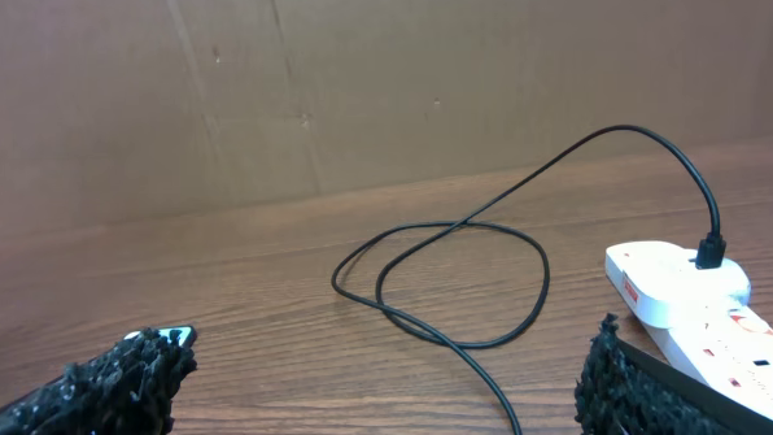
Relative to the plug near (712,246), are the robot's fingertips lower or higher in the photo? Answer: In the photo, the robot's fingertips appear lower than the plug near (712,246).
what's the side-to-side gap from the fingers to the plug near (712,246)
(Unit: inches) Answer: Probably 8.4 in to the right.
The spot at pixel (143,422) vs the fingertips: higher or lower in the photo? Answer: The spot at pixel (143,422) is lower in the photo.
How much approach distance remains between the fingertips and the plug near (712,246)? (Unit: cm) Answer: Roughly 16.4 cm.
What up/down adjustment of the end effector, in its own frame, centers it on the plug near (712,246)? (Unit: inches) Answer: You'd move 2.7 in down.
